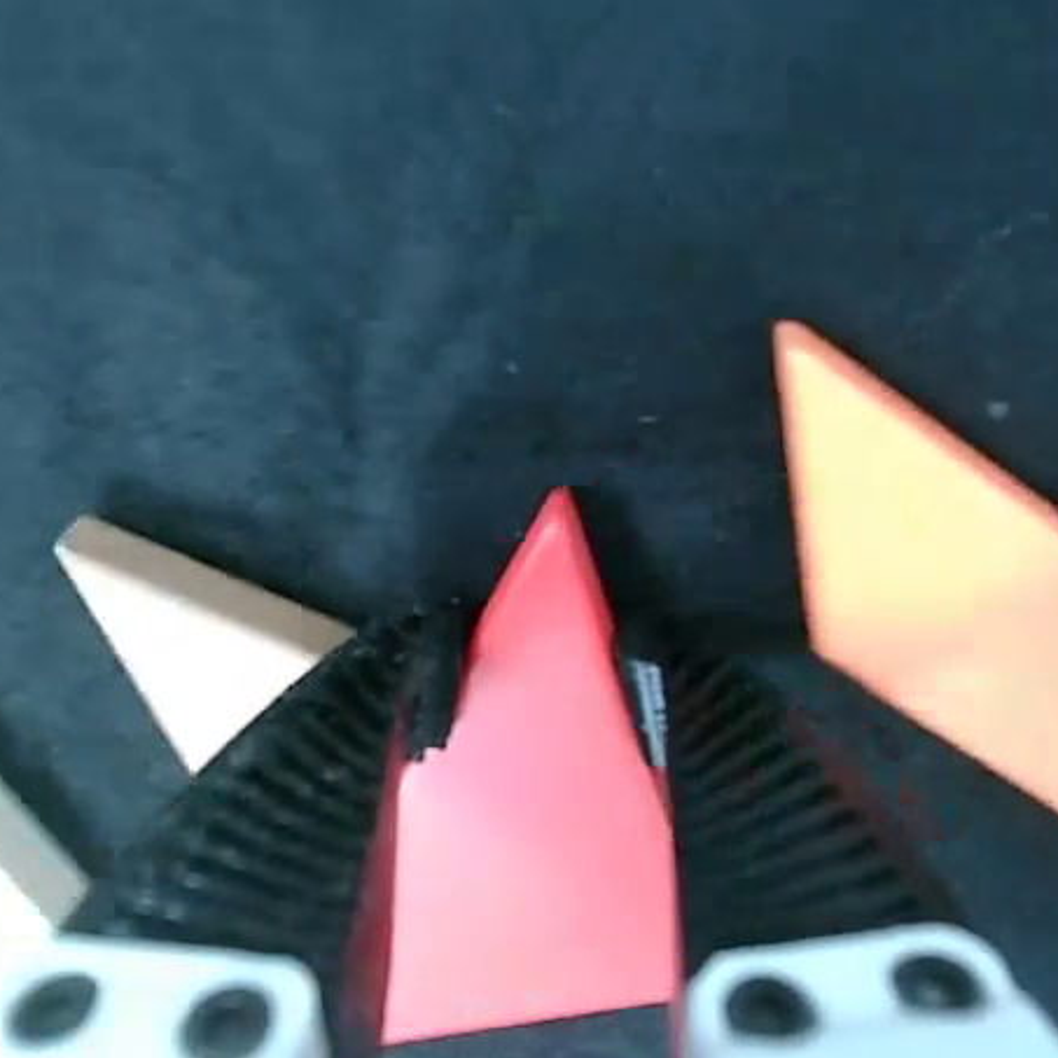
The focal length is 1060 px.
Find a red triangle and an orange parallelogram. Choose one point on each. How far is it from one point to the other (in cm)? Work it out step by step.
Red triangle: pixel (536, 914), depth ≈ 12.7 cm
Orange parallelogram: pixel (982, 610), depth ≈ 10.8 cm
Offset in the image plane ≈ 6.0 cm
Depth offset = 12.7 - 10.8 = 1.9 cm
Total distance = √(offset in the image plane² + depth offset²) = √(6.0² + 1.9²) = 6.3 cm
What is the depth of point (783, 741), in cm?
10.1
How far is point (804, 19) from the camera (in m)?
0.088
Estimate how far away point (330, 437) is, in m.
0.109
